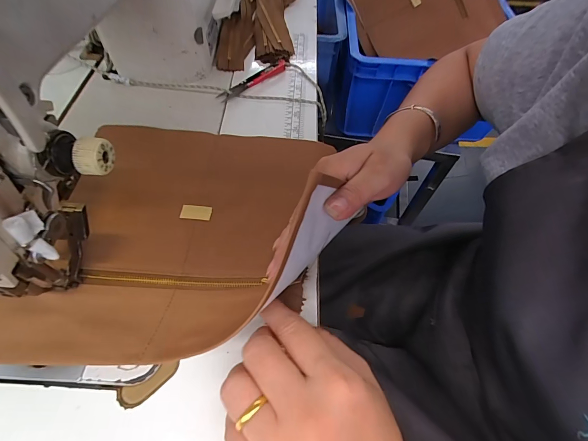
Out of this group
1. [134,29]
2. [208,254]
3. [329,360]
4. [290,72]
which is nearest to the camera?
[329,360]

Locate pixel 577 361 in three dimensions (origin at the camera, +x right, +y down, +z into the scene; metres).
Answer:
(0.160, 0.079, 0.184)

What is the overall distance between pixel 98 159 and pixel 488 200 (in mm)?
303

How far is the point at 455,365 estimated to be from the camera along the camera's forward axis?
1.107 feet

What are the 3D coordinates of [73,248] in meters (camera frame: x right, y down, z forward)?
(-0.175, 0.022, 0.246)

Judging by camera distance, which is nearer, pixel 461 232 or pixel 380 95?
pixel 461 232

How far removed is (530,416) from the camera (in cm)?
23.6

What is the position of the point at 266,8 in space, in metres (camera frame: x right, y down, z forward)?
(-0.043, -0.320, 0.452)

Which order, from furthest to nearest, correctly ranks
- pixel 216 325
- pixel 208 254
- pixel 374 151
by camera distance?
pixel 208 254
pixel 374 151
pixel 216 325

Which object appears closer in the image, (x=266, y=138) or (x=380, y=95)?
(x=266, y=138)

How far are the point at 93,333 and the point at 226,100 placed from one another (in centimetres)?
27.6

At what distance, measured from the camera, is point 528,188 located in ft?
0.775

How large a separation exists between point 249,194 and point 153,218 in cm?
9.0

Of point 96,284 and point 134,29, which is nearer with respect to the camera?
point 96,284

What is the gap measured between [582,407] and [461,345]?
167 millimetres

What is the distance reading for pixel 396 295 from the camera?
1.434ft

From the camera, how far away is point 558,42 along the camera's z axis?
0.246m

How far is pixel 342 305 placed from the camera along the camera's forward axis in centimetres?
44.5

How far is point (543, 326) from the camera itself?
0.206 m

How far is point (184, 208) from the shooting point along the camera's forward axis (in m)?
0.288

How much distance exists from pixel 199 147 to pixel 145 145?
0.057 m

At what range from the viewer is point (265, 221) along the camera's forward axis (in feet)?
0.943

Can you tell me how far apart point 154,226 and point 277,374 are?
0.177 meters
